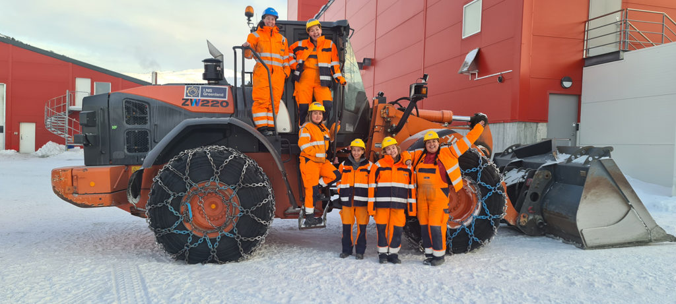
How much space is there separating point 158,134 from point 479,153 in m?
3.60

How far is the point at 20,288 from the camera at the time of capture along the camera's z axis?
330 cm

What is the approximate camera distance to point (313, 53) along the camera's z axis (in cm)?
457

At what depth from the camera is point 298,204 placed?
4.48m

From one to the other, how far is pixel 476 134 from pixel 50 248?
4.81 metres

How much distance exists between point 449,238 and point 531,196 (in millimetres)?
1626

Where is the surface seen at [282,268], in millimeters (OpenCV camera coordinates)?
(-521, 1104, 3895)

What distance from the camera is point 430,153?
434 cm

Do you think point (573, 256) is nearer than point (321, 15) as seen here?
Yes

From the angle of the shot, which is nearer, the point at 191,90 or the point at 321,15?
the point at 191,90

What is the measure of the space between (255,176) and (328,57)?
155cm

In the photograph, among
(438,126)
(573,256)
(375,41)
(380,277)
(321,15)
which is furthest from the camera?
(321,15)

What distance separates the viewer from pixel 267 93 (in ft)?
14.4

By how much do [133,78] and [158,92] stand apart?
25.4m

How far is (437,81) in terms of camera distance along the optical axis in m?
14.3

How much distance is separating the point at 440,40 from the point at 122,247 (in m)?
12.3

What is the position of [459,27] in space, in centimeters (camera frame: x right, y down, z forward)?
(388, -399, 1320)

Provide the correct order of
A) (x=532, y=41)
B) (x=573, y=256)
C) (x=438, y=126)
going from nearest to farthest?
(x=573, y=256) < (x=438, y=126) < (x=532, y=41)

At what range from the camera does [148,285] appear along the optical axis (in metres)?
3.43

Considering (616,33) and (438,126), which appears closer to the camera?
(438,126)

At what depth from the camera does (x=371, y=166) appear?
432cm

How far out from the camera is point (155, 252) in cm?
451

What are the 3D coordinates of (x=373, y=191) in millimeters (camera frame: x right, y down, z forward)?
(365, 409, 4258)
